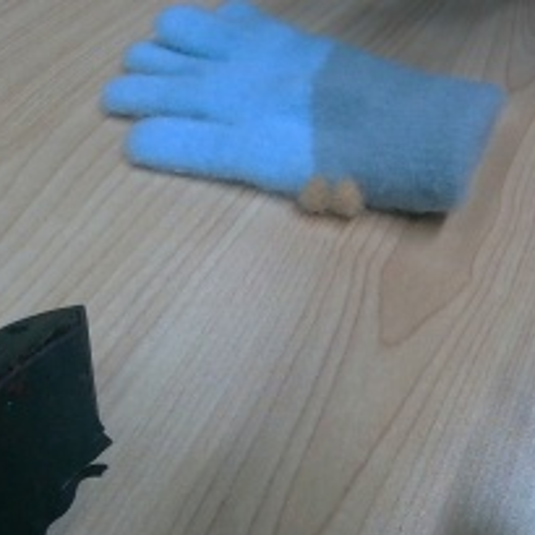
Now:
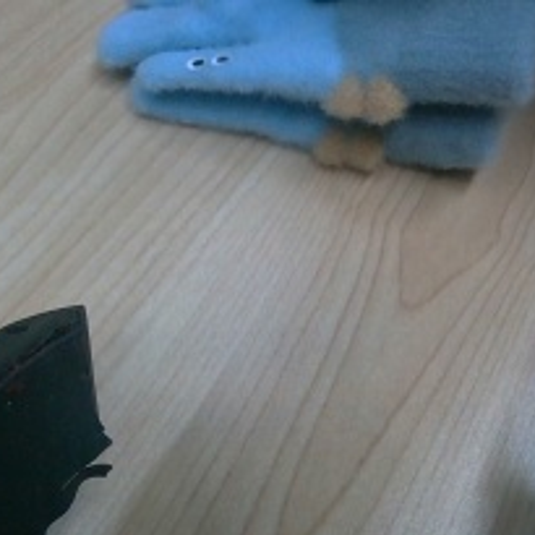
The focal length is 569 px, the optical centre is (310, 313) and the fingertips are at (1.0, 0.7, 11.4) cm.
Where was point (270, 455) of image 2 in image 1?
[261, 485]
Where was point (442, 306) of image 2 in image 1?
[419, 344]
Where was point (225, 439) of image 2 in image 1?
[219, 471]
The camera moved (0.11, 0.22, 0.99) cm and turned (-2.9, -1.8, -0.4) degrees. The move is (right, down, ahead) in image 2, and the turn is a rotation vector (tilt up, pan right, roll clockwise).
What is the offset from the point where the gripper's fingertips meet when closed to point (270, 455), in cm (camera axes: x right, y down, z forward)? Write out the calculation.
Same point in image 1: (261, 485)
Lens distortion: small
With the camera's turn undone = (261, 485) rotated by (2.9, 1.8, 0.4) degrees = (278, 453)
Shift in x = 278 − 270 = 8 px, too small to triangulate
Depth by eye ≈ 11.0 cm
Right of the camera = (x − centre x) × depth ÷ focal length = (270 − 310) × 11.0 ÷ 569 = -0.8 cm
Down from the camera = (y − centre y) × depth ÷ focal length = (455 − 313) × 11.0 ÷ 569 = 2.7 cm
Offset = (right, down, depth) − fingertips = (-0.8, 2.7, 11.0) − (1.0, 0.7, 11.4) = (-1.8, 2.0, -0.4) cm
Between the fingers? no
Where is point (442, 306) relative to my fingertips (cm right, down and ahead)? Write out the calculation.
Same point in image 1: (419, 344)
Lens distortion: small
With the camera's turn undone = (419, 344) rotated by (2.9, 1.8, 0.4) degrees = (437, 316)
Shift in y = 316 − 306 = 10 px
Pixels from centre = 316 − 313 = 3 px
Depth = (focal length × move down − pixels from centre × move ahead) ÷ shift = (569 × 0.22 − 3 × 0.99) ÷ 10 = (125.18 − 2.97) ÷ 10 = 122.21 ÷ 10 = 12.2 cm
Right of the camera = (x − centre x) × depth ÷ focal length = (442 − 310) × 12.2 ÷ 569 = 2.8 cm
Down from the camera = (y − centre y) × depth ÷ focal length = (306 − 313) × 12.2 ÷ 569 = -0.2 cm
Offset = (right, down, depth) − fingertips = (2.8, -0.2, 12.2) − (1.0, 0.7, 11.4) = (1.8, -0.9, 0.8) cm
Between the fingers? maybe
